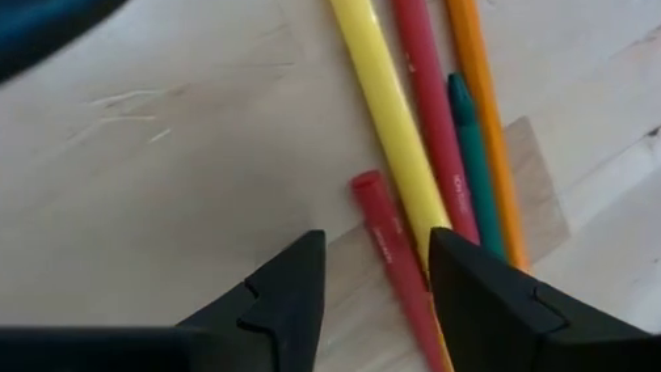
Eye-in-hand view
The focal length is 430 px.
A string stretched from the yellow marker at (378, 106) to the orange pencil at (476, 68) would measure 3.2 centimeters.
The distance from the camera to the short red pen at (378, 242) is 11.7 centimeters.
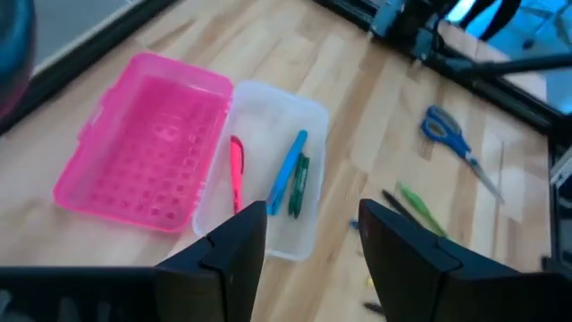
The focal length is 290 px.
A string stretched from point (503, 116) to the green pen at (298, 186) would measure 47.3 centimeters.
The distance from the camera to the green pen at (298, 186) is 37.7 centimeters.
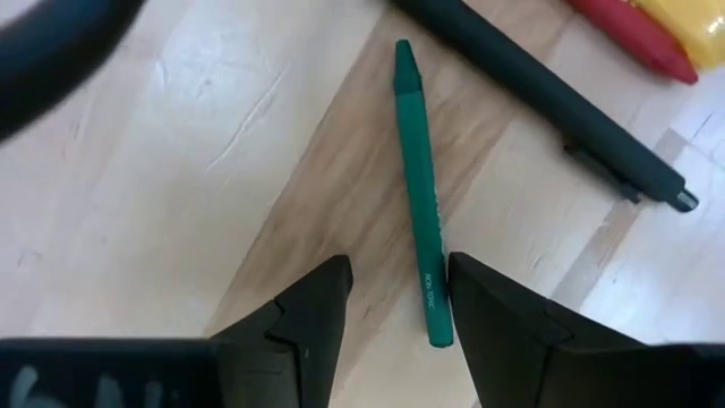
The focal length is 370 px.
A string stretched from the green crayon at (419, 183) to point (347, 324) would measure 4.3 centimeters.
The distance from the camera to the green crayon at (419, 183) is 8.9 centimeters.
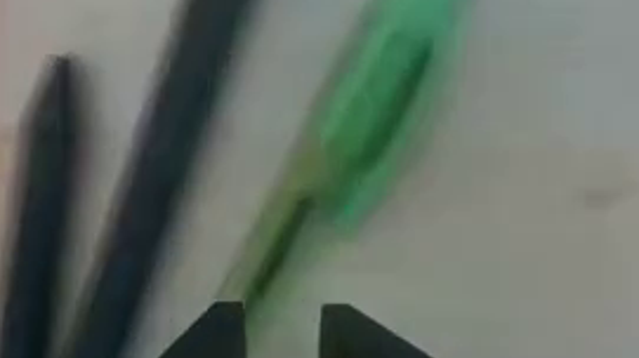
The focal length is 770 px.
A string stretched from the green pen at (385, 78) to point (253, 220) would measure 3.2 centimeters.
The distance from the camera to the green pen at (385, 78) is 11.6 centimeters.
